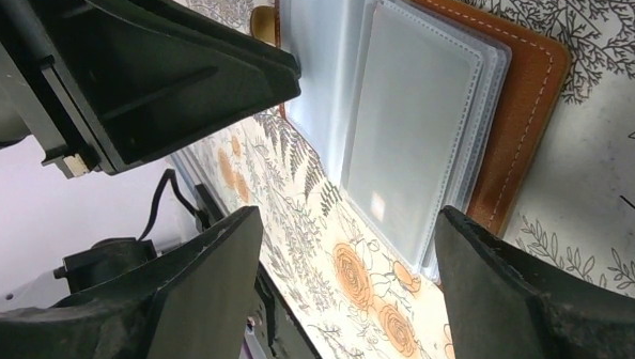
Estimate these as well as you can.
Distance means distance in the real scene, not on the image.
Question: If I drew a straight line from pixel <361, 88> to pixel <102, 347>, how long would it be? No need to be exact.
Answer: 14 centimeters

Question: Does pixel <79, 143> lie beyond 30 centimeters of the camera? Answer yes or no.
Answer: no

Question: Need to know how much deeper pixel <37, 99> is than pixel <532, 43>. No need to be exact.
Answer: 7 centimeters

Question: Is pixel <8, 0> more remote from the camera than pixel <208, 318>? Answer yes or no.
Answer: yes

Question: Verify: pixel <102, 347> has smaller depth from the camera than pixel <361, 88>. Answer yes or no.
Answer: yes

Question: Next, the distance between pixel <79, 143> and pixel <208, 318>. No need to be exact.
Answer: 13 centimeters

Question: Distance from pixel <8, 0> to pixel <532, 43>? No need to be exact.
Answer: 18 centimeters

